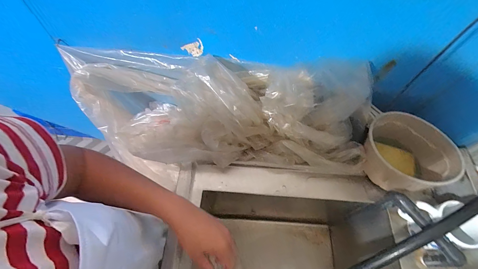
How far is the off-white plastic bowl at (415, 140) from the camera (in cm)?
52.8
